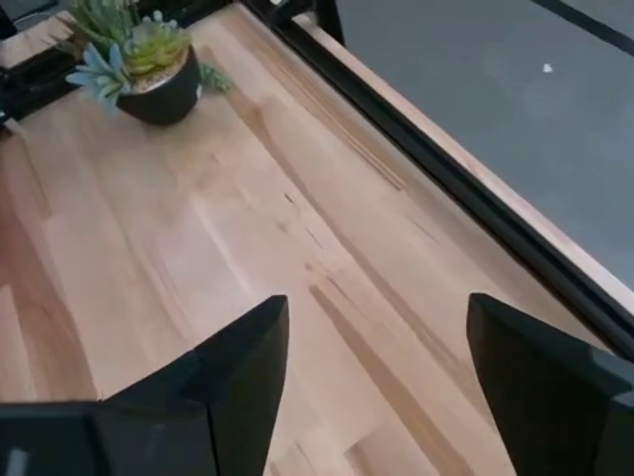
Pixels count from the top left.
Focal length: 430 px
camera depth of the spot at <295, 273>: 14.0 inches
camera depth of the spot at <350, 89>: 17.2 inches
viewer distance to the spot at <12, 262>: 16.7 inches
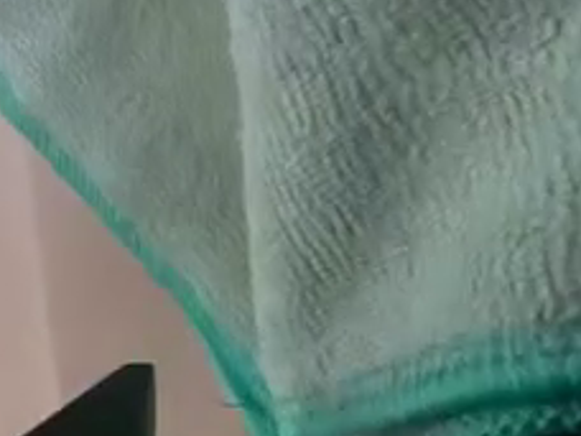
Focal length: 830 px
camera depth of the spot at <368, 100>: 3.8 inches
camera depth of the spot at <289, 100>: 3.9 inches
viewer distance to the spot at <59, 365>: 7.3 inches
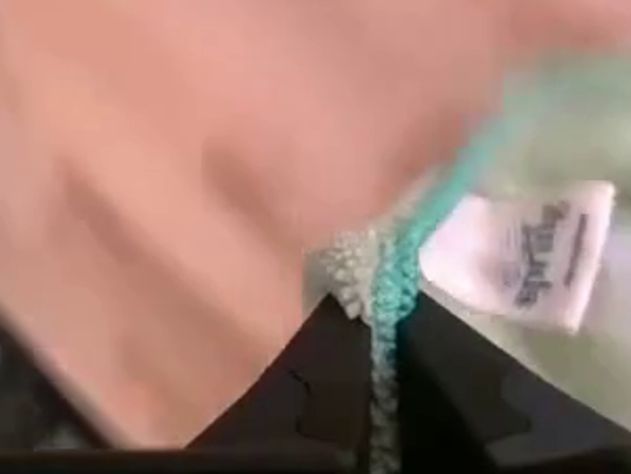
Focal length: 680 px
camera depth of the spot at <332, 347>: 3.2 inches
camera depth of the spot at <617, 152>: 8.0 inches
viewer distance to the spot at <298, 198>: 10.7 inches
